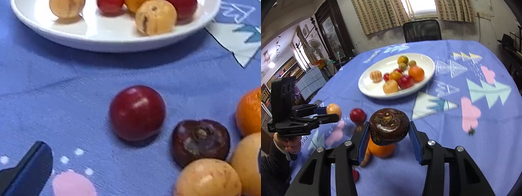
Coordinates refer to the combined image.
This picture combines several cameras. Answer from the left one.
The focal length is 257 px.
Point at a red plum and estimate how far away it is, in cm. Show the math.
Pixel: (137, 112)
Endpoints: (109, 119), (165, 108)
Size in pixels = √((165 - 109)² + (119 - 108)²) = 57 px
True size ≈ 3.9 cm
Depth = focal length × true size / size in pixels = 257 × 3.9 / 57 = 17.6 cm
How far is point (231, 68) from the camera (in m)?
0.254
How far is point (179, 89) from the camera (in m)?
0.223
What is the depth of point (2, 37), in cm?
24.4
